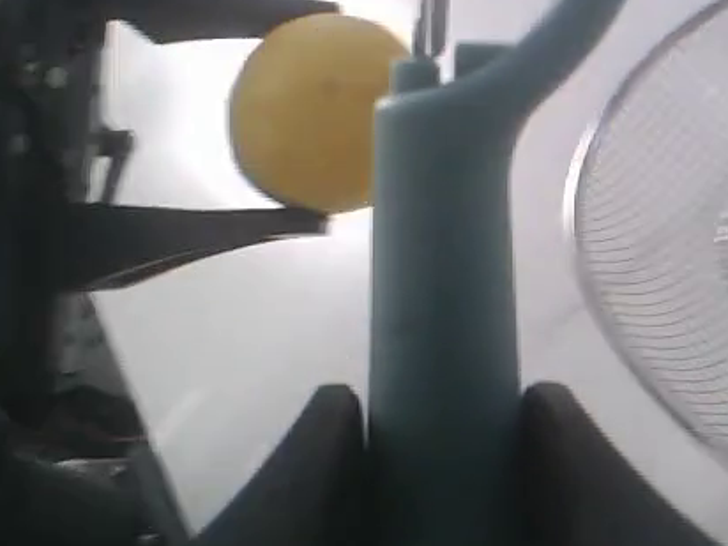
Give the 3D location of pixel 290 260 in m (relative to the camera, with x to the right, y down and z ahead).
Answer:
(-0.052, -0.009, 0.623)

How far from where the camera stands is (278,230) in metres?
0.282

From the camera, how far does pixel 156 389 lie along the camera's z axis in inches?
25.75

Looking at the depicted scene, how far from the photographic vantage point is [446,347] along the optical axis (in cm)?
10.4

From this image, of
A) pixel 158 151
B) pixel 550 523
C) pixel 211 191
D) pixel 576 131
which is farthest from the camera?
pixel 158 151

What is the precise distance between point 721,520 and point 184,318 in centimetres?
43.8

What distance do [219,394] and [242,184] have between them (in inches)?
7.67

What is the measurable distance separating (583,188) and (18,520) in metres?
0.365

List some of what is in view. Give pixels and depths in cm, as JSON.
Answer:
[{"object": "lemon", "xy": [317, 112], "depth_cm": 25.0}, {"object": "peeler", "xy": [446, 364], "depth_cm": 10.4}, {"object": "basket", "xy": [617, 311], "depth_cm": 42.0}]

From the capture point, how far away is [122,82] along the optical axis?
1.014m

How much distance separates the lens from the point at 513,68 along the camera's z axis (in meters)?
0.111

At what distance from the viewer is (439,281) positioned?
0.347ft

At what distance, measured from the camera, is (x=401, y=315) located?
0.107m

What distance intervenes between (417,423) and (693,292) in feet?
1.067

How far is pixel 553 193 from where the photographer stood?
0.481 meters

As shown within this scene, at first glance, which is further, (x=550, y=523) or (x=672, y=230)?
(x=672, y=230)

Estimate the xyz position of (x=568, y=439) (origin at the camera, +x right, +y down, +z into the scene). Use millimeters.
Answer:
(23, 19, 98)

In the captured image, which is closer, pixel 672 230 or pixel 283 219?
pixel 283 219
